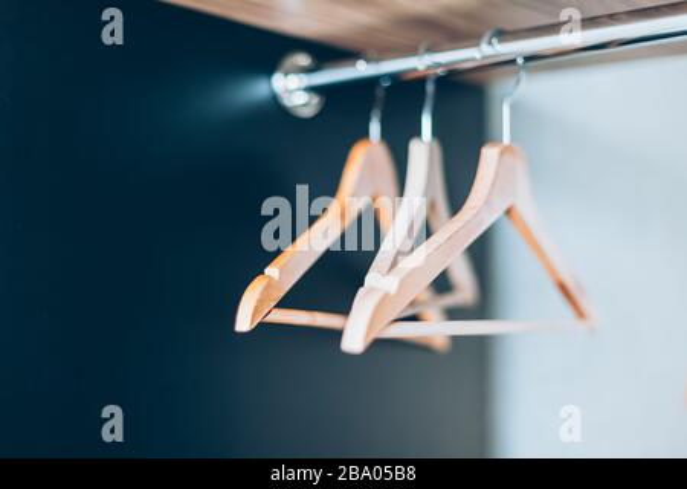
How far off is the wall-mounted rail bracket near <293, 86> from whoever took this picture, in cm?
The wall-mounted rail bracket near <293, 86> sits about 153.0 cm away.

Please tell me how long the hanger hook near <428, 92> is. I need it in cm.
About 9.6 cm, I think.

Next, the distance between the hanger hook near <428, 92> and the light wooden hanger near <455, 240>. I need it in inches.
I'd say 8.3 in.

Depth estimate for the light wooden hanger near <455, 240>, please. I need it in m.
Approximately 1.296 m.

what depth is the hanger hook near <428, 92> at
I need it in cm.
Roughly 144.2 cm from the viewpoint.

